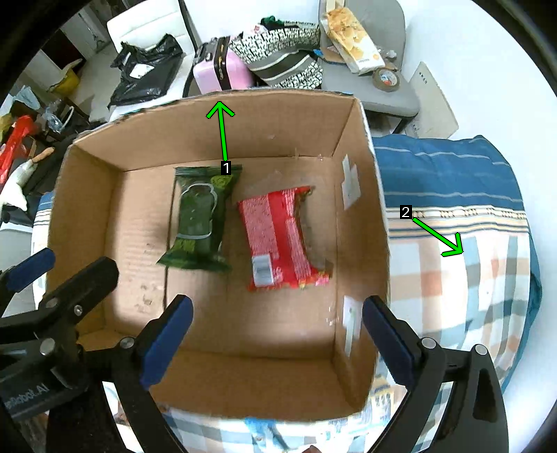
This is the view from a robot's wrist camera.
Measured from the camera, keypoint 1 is 16.0 cm away.
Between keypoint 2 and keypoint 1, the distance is 32.4 cm.
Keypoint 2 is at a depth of 20.3 cm.
